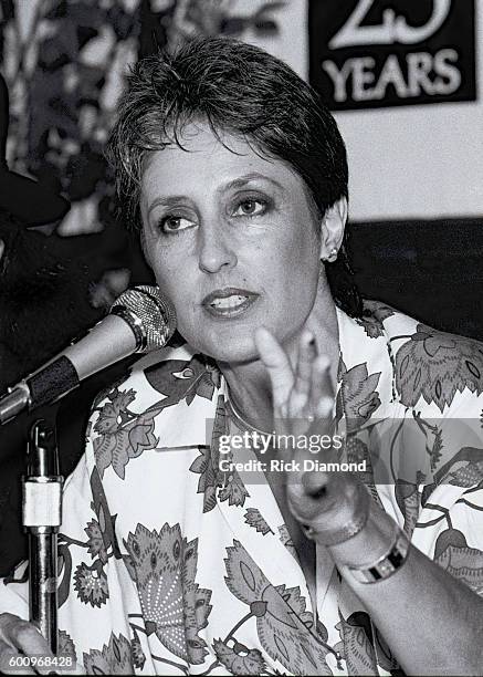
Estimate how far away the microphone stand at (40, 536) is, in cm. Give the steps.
Edge pixels: (43, 421), (41, 633)
Physical size ≈ 15.5 cm
Size in the image = √((43 − 41)² + (633 − 421)²) = 212 px
Focal length ≈ 3060 px
Distance = focal length × physical size ÷ size in the image = 3060 × 15.5 ÷ 212 = 223.7 cm
